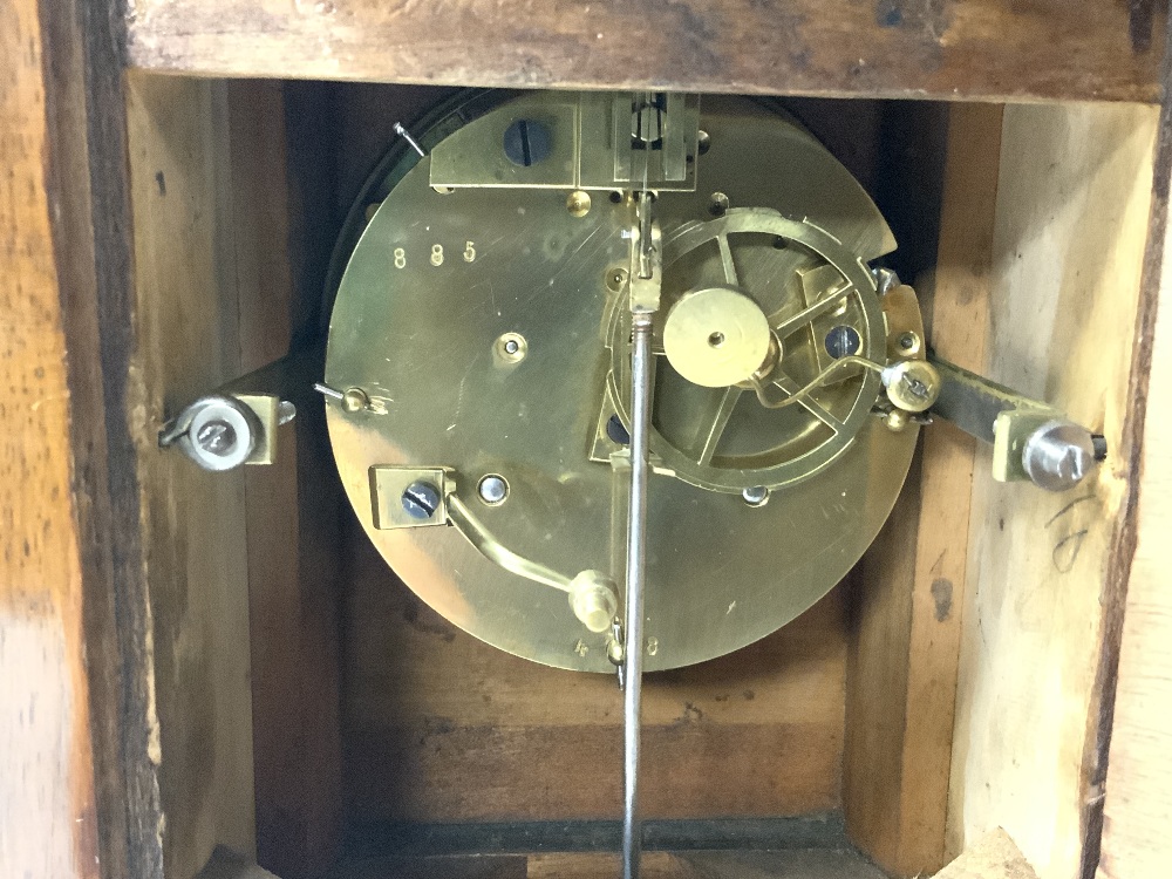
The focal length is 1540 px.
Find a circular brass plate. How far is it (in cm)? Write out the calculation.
Position in the image: (560, 408)
Edge pixels: (363, 239), (823, 591)
Span in pixels = √((823 − 363)² + (591 − 239)²) = 579 px
True span ≈ 9.1 cm
Distance = focal length × true span / span in pixels = 1540 × 9.1 / 579 = 24.2 cm
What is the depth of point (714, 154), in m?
0.239
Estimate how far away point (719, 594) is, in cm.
25.3
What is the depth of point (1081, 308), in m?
0.220
